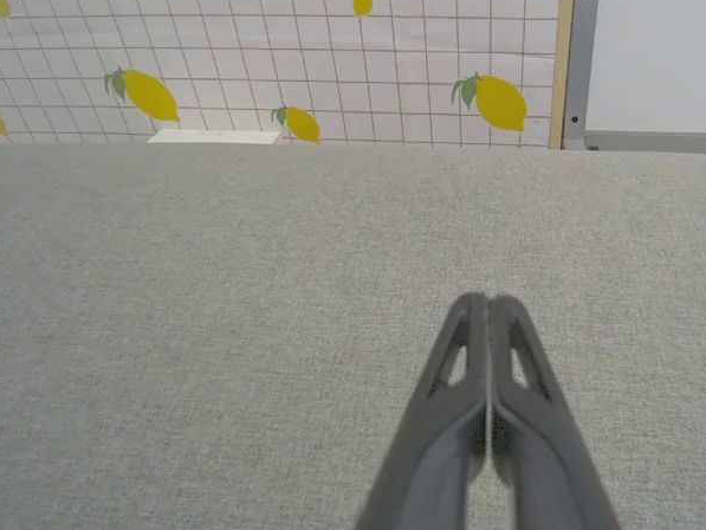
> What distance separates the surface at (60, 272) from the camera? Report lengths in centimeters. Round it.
36 cm.
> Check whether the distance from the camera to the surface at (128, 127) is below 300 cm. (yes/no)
Yes.
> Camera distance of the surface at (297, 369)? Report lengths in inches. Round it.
11 in.
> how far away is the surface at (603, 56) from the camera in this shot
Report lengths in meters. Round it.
0.99 m.
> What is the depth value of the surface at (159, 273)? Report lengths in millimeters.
345 mm.
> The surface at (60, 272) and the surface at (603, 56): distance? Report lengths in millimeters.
953 mm.
